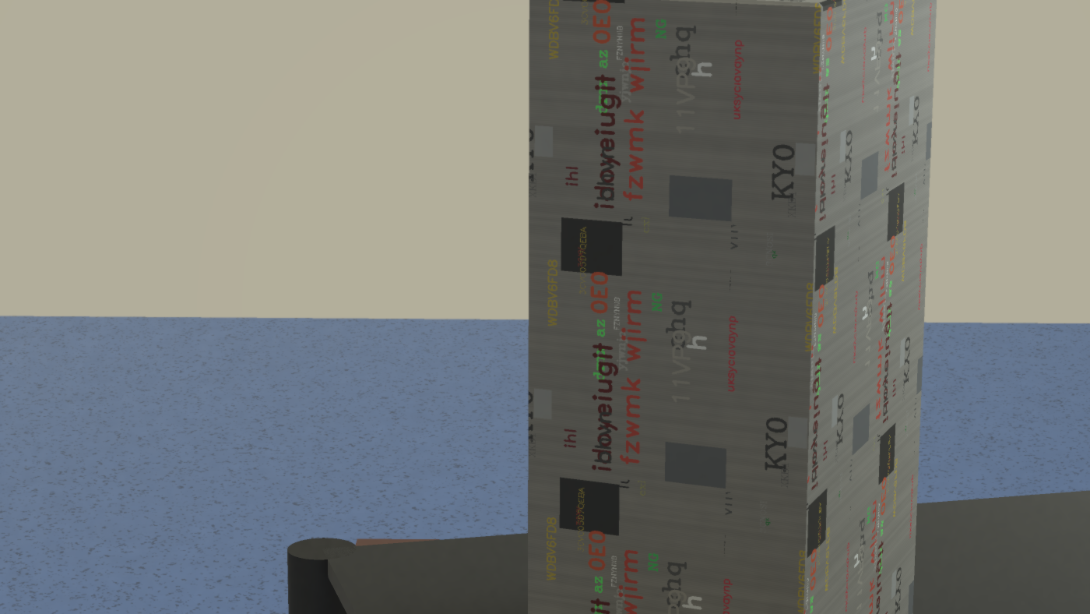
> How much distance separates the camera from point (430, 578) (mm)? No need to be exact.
671
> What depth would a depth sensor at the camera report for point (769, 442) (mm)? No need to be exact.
527
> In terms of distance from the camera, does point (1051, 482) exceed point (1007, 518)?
yes
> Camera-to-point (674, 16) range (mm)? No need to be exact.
516
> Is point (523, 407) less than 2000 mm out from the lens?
no
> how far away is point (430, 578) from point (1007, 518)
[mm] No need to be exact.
177
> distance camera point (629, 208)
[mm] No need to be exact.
529
